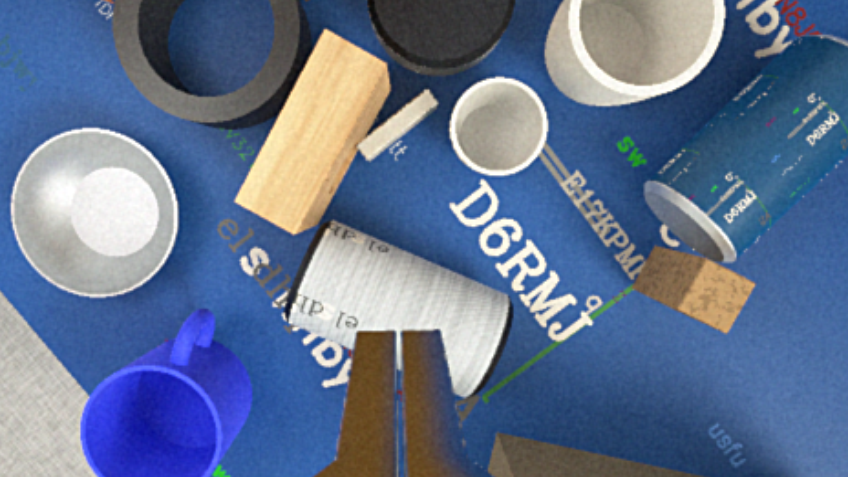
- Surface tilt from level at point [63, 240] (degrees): 42
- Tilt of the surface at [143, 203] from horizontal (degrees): 0
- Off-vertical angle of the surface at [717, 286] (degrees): 90
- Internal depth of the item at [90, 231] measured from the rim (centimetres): 2.8
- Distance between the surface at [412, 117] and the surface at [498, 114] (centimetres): 6.1
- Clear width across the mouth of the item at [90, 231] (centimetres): 9.7
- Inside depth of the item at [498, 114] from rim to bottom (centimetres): 4.8
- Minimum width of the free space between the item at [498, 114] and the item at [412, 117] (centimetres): 1.0
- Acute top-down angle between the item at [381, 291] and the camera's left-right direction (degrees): 23
